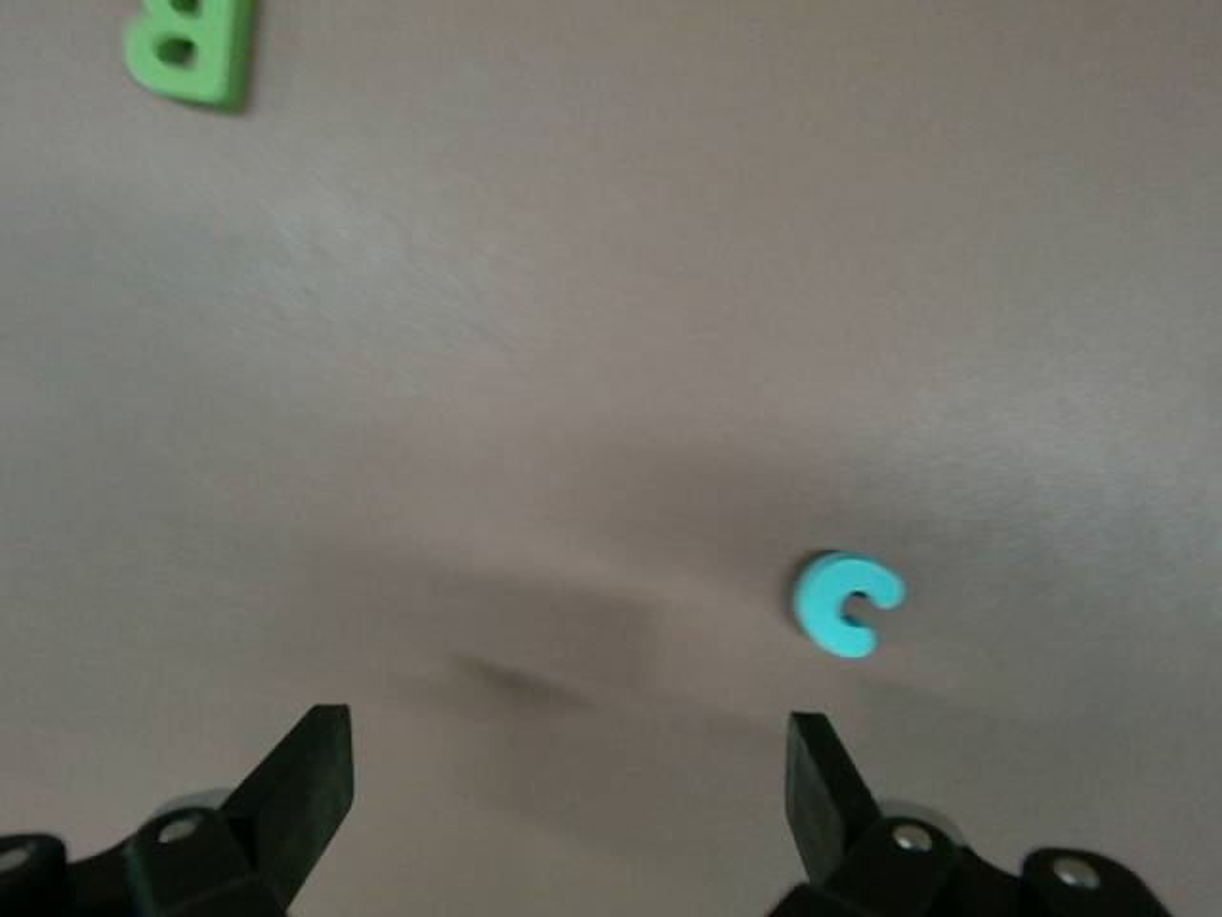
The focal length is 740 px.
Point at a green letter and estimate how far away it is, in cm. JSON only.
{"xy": [188, 46], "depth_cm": 17.8}
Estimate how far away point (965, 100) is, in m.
0.18
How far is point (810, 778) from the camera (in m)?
0.13
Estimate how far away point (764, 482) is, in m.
0.18
